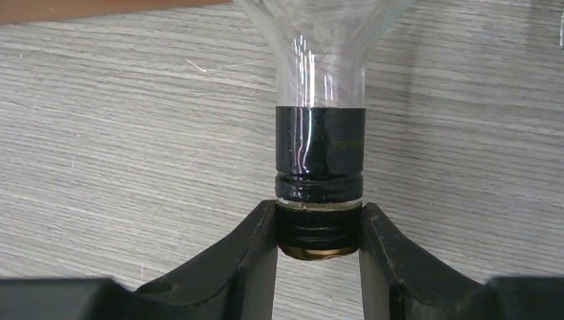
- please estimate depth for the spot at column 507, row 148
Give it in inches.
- The camera is 6.9 inches from the spot at column 507, row 148.
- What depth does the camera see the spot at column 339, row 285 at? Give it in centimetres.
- I'd say 20.3 centimetres.
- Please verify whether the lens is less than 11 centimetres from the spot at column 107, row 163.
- nope
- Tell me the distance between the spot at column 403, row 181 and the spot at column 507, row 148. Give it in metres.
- About 0.048 metres.
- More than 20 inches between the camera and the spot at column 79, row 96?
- nope
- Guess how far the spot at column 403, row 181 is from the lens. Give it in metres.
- Approximately 0.189 metres.
